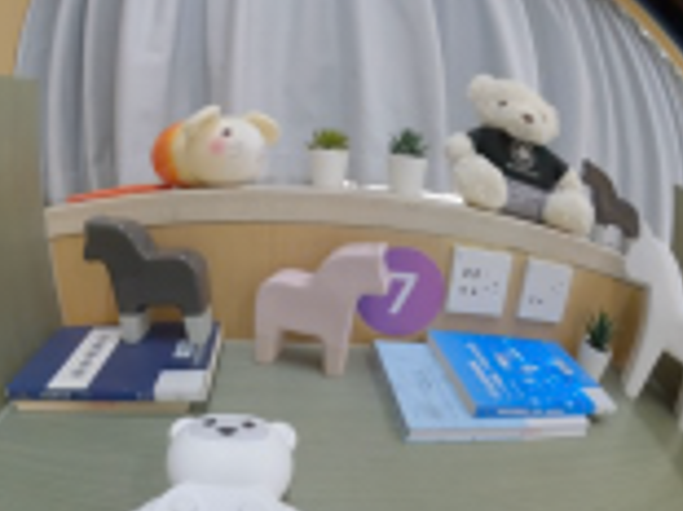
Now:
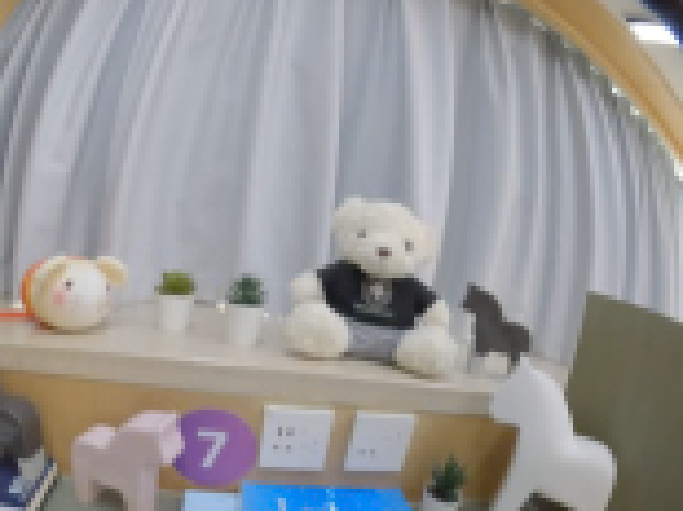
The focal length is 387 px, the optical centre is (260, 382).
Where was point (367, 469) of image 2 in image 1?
[536, 318]
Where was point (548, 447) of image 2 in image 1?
[672, 308]
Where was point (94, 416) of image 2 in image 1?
[275, 264]
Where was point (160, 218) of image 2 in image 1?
[269, 101]
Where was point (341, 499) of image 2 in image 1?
[518, 348]
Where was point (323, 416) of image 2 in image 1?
[503, 260]
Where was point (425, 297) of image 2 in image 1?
[559, 165]
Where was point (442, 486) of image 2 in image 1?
[597, 337]
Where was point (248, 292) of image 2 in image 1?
[412, 145]
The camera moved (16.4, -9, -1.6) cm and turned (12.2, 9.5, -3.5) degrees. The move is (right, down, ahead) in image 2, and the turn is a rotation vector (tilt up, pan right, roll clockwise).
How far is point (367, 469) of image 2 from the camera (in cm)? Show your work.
Same point in image 1: (536, 318)
Lens distortion: too large to triangulate
Depth ≈ 51.9 cm
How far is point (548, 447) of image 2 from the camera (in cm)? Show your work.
Same point in image 1: (672, 308)
Lens distortion: too large to triangulate
Depth ≈ 39.4 cm
